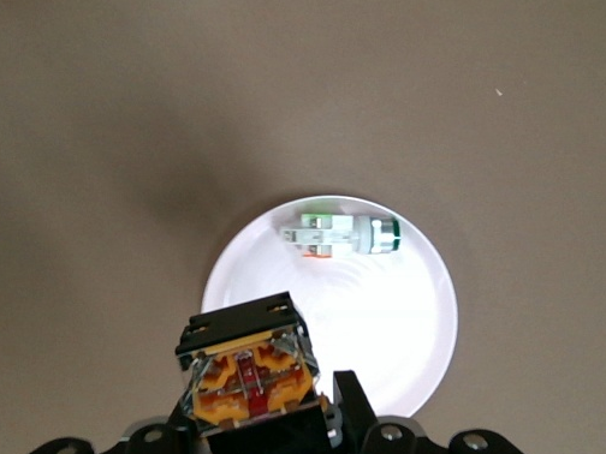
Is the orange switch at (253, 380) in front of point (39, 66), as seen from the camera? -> Yes.
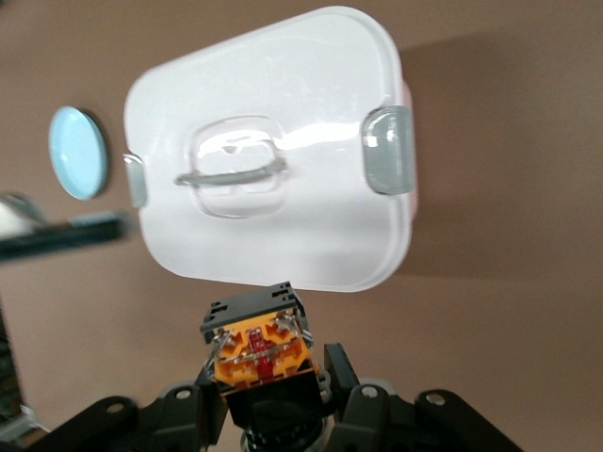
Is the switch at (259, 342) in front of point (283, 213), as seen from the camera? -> Yes.
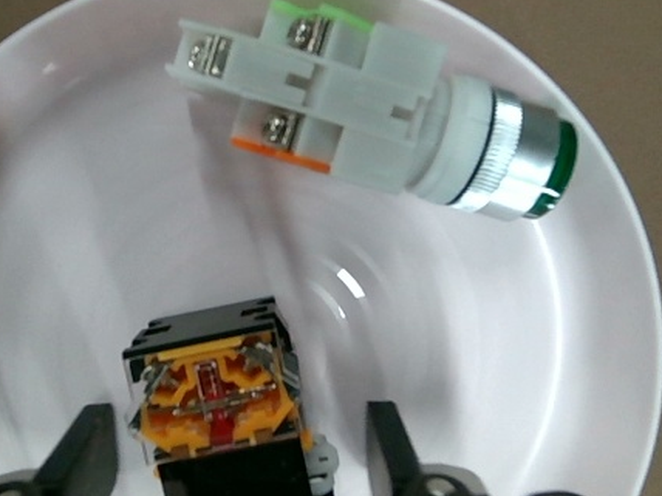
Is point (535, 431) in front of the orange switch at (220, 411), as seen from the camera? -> No.
